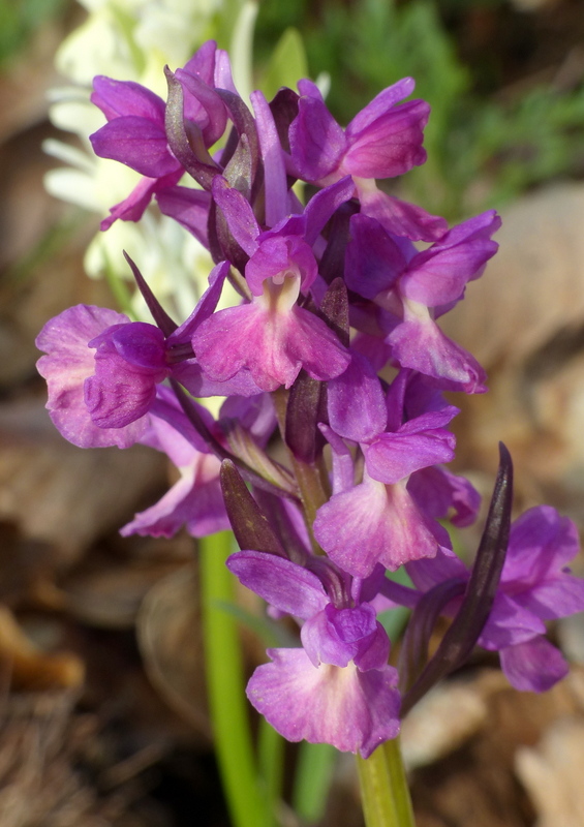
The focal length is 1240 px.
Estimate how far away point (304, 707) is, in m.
0.117
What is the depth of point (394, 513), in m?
0.116
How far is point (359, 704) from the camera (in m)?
0.117
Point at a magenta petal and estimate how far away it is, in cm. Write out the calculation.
Position in the image: (327, 702)
Endpoints: (249, 682), (398, 720)
Size in pixels = sqrt((398 - 249)^2 + (720 - 682)^2) = 154 px
Real size: about 1.5 cm
Depth = focal length * real size / size in pixels = 1240 * 1.5 / 154 = 12.1 cm
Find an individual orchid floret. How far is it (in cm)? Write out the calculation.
Position in the image: (119, 368)
Endpoints: (49, 399), (214, 308)
Size in pixels = sqrt((214 - 49)^2 + (399 - 308)^2) = 188 px
Real size: about 1.8 cm
Depth = focal length * real size / size in pixels = 1240 * 1.8 / 188 = 11.9 cm
